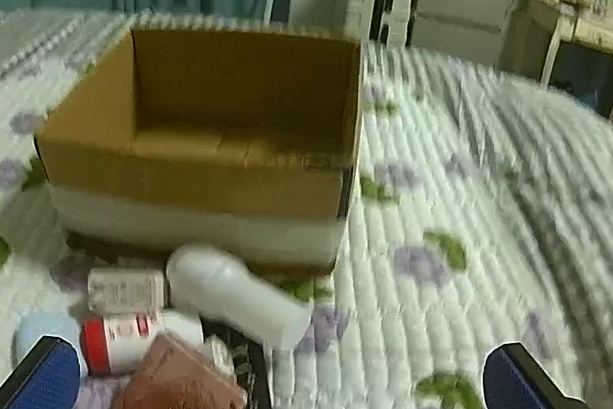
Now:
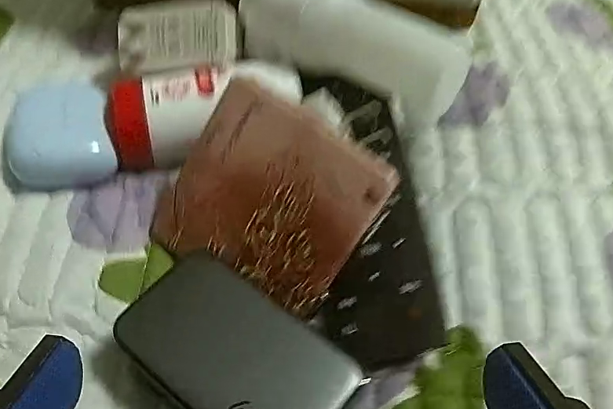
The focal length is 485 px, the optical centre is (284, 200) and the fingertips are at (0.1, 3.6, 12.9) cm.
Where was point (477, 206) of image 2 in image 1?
[313, 407]
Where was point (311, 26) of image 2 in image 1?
[210, 293]
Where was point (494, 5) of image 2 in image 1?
[352, 254]
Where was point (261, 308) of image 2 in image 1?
out of view
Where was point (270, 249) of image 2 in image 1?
out of view
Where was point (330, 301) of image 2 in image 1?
out of view
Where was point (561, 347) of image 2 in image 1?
out of view
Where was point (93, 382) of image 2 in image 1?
out of view
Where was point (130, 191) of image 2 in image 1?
[96, 390]
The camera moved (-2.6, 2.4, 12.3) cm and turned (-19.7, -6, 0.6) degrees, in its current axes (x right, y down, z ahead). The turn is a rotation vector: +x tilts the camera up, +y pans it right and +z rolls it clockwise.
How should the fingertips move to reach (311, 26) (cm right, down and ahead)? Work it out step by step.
Match in image 1: (210, 293)
Lens distortion: too large to triangulate
Depth by eye ≈ 18.8 cm
Right of the camera ≈ 1.1 cm
Down from the camera ≈ -7.1 cm
Offset = (right, down, depth) - fingertips = (1.1, -7.1, 18.8) - (0.1, 3.6, 12.9) = (1.0, -10.7, 5.9) cm
Would closing now pinch that exact spot? no
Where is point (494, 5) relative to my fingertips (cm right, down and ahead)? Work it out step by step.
Match in image 1: (352, 254)
Lens distortion: too large to triangulate
Depth by eye ≈ 24.1 cm
Right of the camera ≈ 12.0 cm
Down from the camera ≈ -11.1 cm
Offset = (right, down, depth) - fingertips = (12.0, -11.1, 24.1) - (0.1, 3.6, 12.9) = (11.9, -14.7, 11.2) cm
Would closing now pinch that exact spot? no
